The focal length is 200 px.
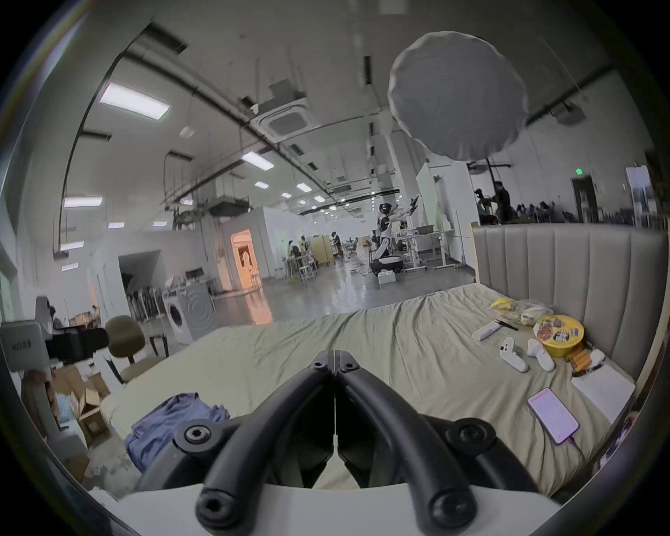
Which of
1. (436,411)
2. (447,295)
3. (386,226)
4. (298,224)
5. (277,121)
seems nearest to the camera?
(436,411)

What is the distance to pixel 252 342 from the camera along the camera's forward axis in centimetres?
117.0

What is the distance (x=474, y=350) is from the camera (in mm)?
532

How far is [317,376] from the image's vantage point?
3.32 inches

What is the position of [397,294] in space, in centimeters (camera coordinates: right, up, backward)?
(93.0, -38.8, -284.2)

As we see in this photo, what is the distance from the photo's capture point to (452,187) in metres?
2.544

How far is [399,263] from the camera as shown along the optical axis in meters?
4.032

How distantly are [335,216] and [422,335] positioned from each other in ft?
22.328

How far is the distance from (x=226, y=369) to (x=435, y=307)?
3.780ft

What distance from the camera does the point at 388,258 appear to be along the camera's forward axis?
4090mm

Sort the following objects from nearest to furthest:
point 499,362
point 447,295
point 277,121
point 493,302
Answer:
point 499,362 → point 493,302 → point 447,295 → point 277,121

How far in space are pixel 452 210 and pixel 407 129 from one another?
246.7 centimetres

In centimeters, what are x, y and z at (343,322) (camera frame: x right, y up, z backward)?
(4.9, -32.2, -113.8)

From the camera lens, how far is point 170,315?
2.130 meters

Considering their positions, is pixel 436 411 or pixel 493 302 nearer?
pixel 436 411

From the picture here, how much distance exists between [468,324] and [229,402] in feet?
3.296

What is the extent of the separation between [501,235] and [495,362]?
1.926ft

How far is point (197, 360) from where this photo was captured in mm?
997

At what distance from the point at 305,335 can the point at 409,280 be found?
273.2cm

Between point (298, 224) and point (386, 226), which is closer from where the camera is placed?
point (386, 226)

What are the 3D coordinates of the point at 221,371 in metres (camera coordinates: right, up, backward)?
(-0.584, -0.530, -0.824)

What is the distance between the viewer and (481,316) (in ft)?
2.278

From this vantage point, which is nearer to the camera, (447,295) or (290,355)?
(290,355)
